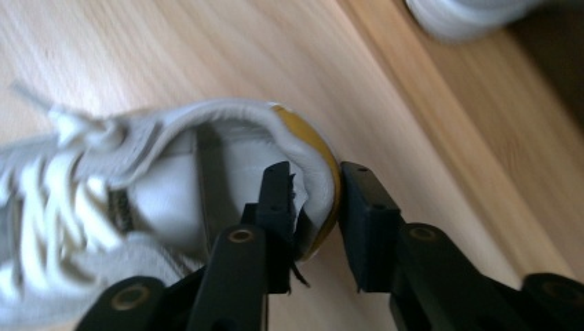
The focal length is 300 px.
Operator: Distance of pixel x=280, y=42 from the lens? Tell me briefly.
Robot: The depth is 158mm.
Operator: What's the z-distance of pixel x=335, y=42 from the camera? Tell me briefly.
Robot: Depth: 161mm.
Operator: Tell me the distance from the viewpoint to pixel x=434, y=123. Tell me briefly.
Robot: 160mm, roughly.
